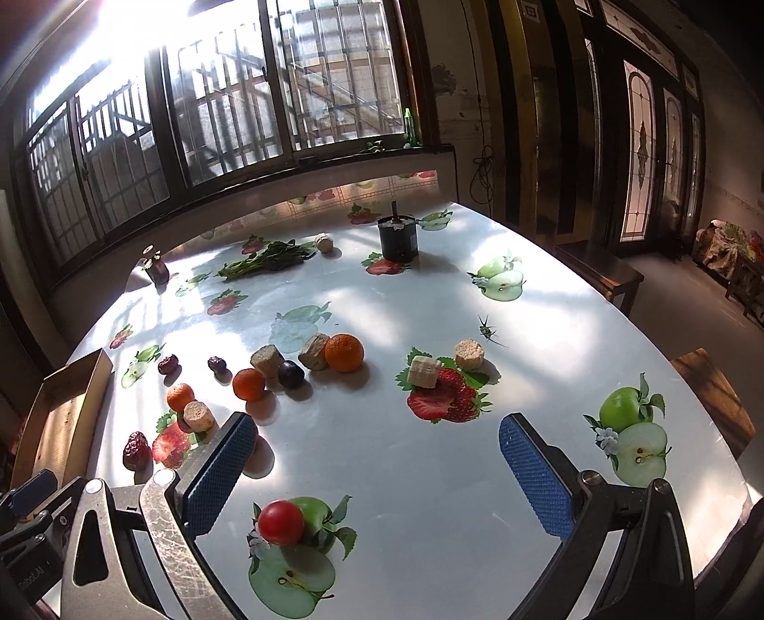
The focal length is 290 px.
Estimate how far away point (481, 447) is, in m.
0.190
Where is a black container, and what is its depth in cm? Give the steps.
Location: (399, 229)
Edge pixels: (380, 240), (416, 238)
Apparent size = √((416 − 380)² + (240 − 238)²) = 36 px
Actual size ≈ 5.4 cm
Distance from the camera = focal length × actual size ÷ apparent size = 290 × 5.4 ÷ 36 = 43.5 cm
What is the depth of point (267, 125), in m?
1.084
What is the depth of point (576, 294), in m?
0.264
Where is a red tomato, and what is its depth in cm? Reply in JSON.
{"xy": [280, 524], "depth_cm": 14.2}
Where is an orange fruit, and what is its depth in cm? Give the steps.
Location: (343, 349)
Edge pixels: (324, 353), (364, 353)
Apparent size = 364 − 324 = 40 px
Actual size ≈ 3.6 cm
Distance from the camera = focal length × actual size ÷ apparent size = 290 × 3.6 ÷ 40 = 26.1 cm
